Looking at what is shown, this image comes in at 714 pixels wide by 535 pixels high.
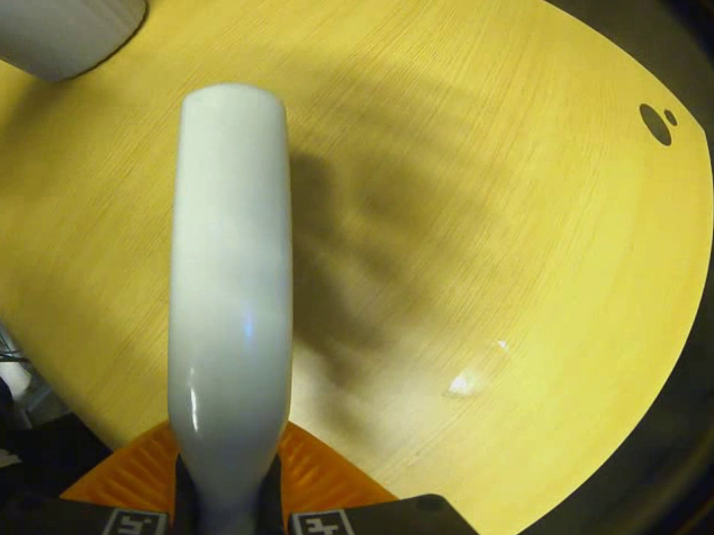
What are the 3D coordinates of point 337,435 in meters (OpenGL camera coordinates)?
(-0.004, -0.120, -0.209)

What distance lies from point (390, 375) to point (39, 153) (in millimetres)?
360

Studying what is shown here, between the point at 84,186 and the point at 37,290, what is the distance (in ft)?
0.37

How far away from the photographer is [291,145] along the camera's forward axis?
225 millimetres

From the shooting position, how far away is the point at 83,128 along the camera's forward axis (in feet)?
0.73

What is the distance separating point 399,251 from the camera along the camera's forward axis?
21.7 cm

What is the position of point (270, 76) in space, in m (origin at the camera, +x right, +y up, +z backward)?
(-0.051, 0.161, -0.230)

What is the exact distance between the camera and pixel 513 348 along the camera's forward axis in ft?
0.70

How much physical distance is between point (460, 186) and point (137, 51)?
0.30 m

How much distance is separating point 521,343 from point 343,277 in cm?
12.8

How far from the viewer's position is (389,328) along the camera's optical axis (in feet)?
0.70

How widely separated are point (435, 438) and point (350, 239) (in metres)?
0.15

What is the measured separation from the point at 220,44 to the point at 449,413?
0.35 m

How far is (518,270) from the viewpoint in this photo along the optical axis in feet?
0.71

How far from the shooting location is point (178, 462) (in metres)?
0.09

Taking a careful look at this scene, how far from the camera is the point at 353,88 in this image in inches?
9.01

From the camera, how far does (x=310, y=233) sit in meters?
0.22

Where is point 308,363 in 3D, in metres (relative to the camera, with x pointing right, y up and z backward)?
(-0.027, -0.066, -0.212)
